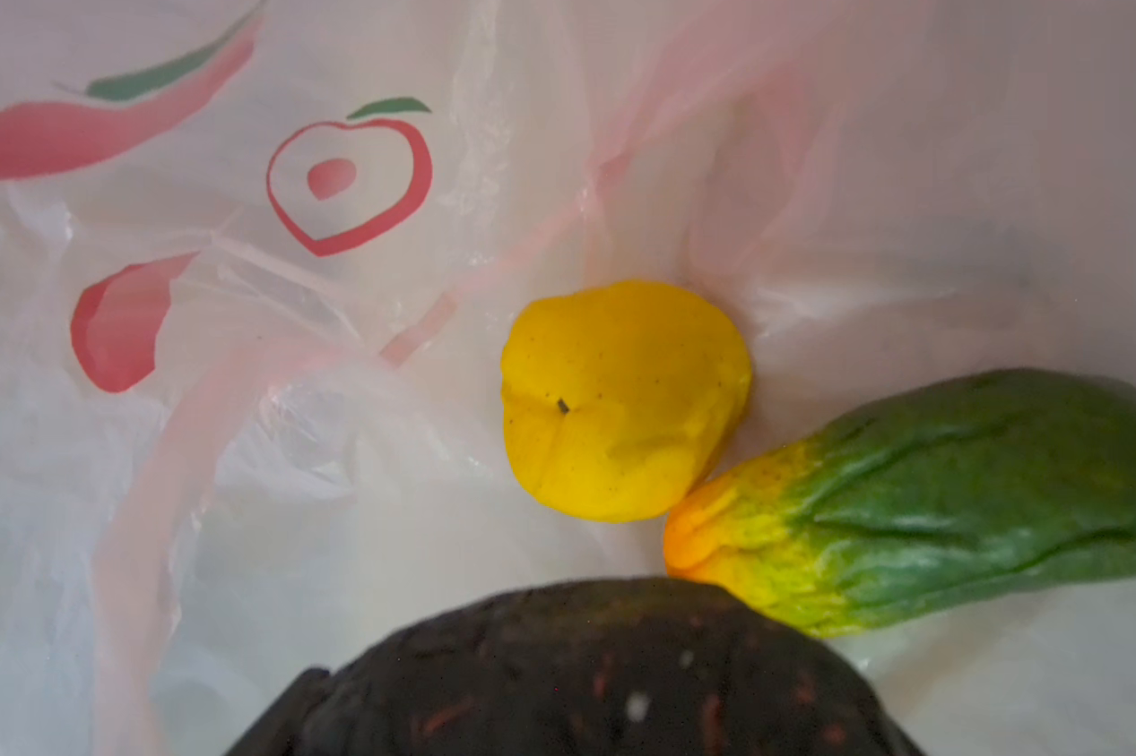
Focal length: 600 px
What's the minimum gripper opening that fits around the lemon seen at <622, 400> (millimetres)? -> About 79 mm, judging by the image.
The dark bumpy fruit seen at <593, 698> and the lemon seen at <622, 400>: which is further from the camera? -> That's the lemon.
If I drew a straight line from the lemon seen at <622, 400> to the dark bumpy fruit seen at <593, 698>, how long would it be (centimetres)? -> The distance is about 10.8 cm.
